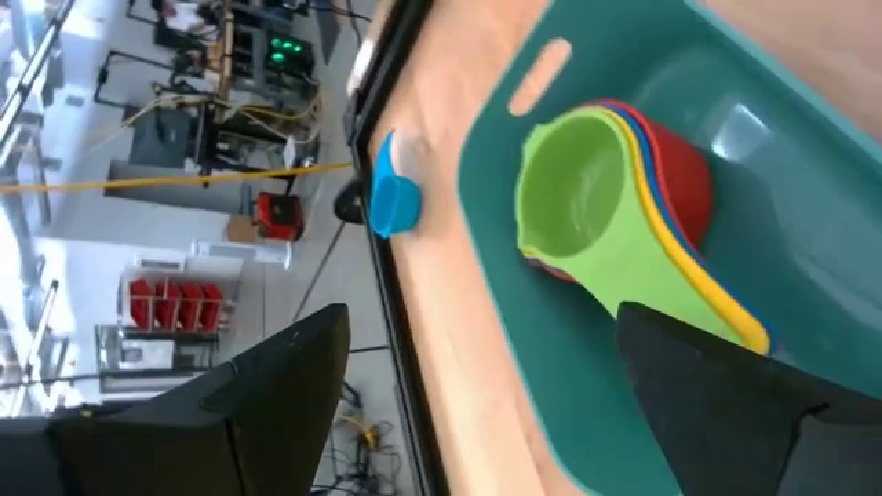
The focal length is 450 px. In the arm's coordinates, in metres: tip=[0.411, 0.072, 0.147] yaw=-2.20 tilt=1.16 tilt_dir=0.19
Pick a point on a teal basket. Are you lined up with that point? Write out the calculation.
Teal basket: at (553, 400)
Going straight down, the gripper lands at: (790, 358)
Error right in the picture ≈ -0.067 m
Error up in the picture ≈ -0.015 m
Picture right, in the arm's axes = (cos(yaw), sin(yaw)) = (cos(-2.20), sin(-2.20)) = (-0.589, -0.808)
Picture up, in the arm's axes = (-sin(yaw), cos(yaw)) = (0.808, -0.589)
Move = error right * picture right + error up * picture up = -0.067 * (-0.589, -0.808) + (-0.015) * (0.808, -0.589) = (0.027, 0.063) m
Target = tip + move = (0.411, 0.072) + (0.027, 0.063) = (0.438, 0.135) m
Distance to move = sqrt(0.027^2 + 0.063^2) = 0.069 m
Lined up (within 0.02 m)? 0.069 >= 0.02, so no
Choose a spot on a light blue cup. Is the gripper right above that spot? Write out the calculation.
Light blue cup: at (393, 204)
Going straight down, the gripper lands at: (790, 358)
Error right in the picture ≈ -0.317 m
Error up in the picture ≈ 0.187 m
Picture right, in the arm's axes = (cos(yaw), sin(yaw)) = (cos(-2.20), sin(-2.20)) = (-0.589, -0.808)
Picture up, in the arm's axes = (-sin(yaw), cos(yaw)) = (0.808, -0.589)
Move = error right * picture right + error up * picture up = -0.317 * (-0.589, -0.808) + 0.187 * (0.808, -0.589) = (0.338, 0.146) m
Target = tip + move = (0.411, 0.072) + (0.338, 0.146) = (0.749, 0.218) m
Distance to move = sqrt(0.338^2 + 0.146^2) = 0.368 m
Lined up (within 0.02 m)? 0.368 >= 0.02, so no
